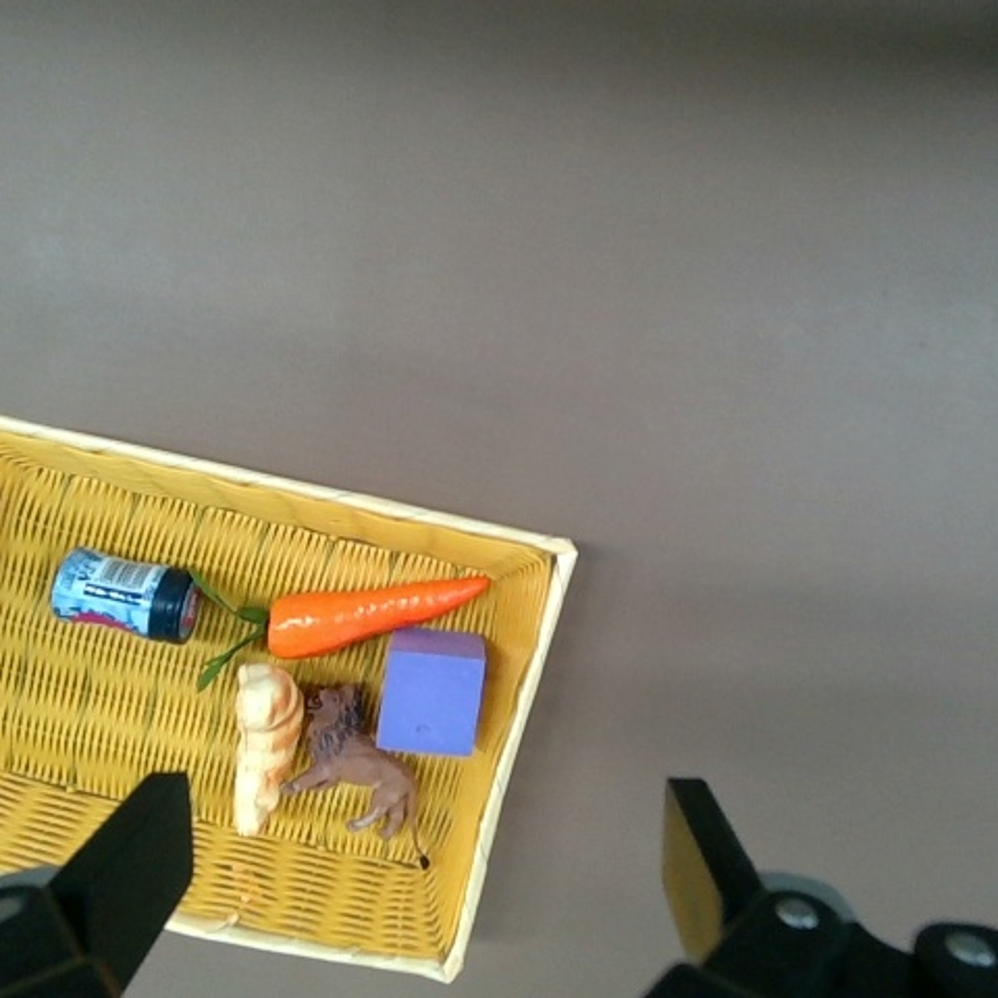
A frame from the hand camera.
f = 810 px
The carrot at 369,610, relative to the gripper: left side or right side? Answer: left
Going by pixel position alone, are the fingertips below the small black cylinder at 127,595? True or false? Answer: True.
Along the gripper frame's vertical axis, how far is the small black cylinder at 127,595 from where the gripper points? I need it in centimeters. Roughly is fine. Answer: down: 4
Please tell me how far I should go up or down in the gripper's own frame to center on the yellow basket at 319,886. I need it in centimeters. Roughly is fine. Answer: down: 24
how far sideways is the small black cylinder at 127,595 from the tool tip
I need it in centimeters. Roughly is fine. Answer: left: 21
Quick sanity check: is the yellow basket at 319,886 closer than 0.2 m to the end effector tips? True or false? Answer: False.
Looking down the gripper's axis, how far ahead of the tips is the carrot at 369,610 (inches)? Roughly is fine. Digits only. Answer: 14
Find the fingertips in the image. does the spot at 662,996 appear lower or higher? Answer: Lower.
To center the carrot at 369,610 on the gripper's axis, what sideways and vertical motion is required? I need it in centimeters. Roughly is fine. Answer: left: 6; down: 5
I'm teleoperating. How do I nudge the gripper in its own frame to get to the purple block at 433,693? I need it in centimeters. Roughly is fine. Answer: left: 2; down: 9; forward: 31
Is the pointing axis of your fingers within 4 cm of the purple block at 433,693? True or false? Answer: False.
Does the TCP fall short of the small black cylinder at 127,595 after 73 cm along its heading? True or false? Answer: False.
